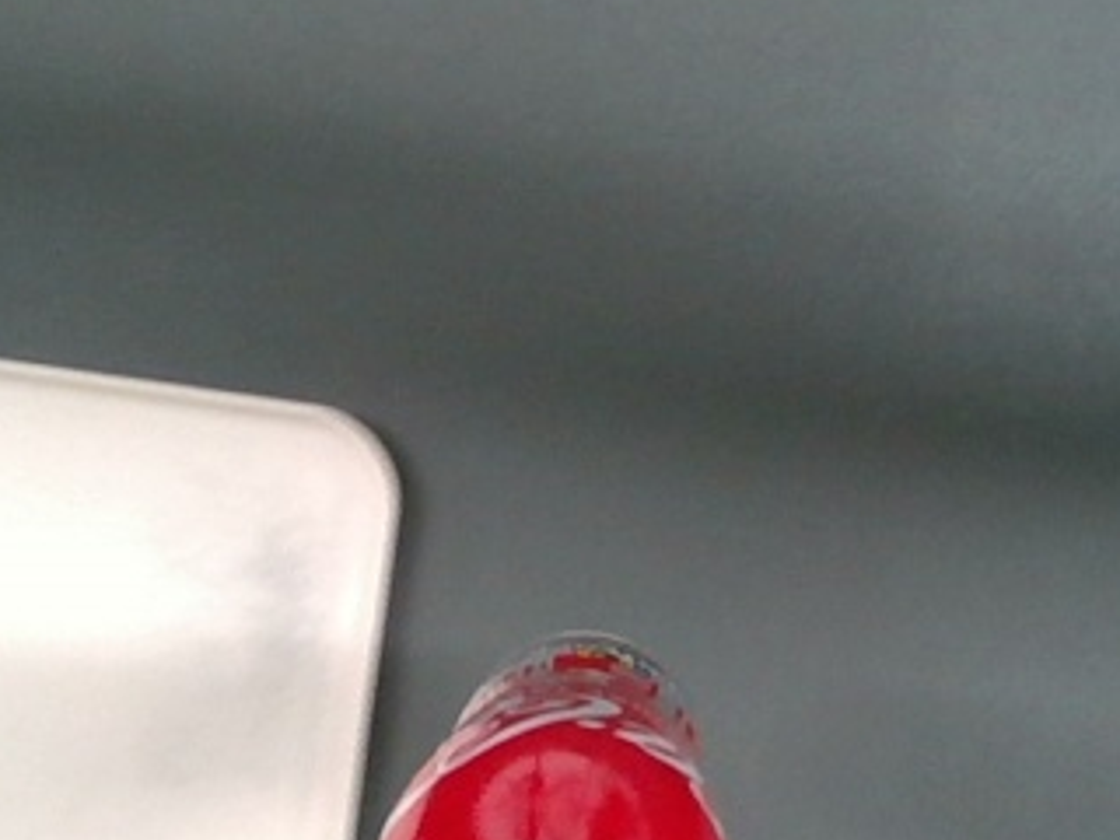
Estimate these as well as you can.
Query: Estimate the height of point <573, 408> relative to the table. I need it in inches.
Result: It's 0.0 inches up.
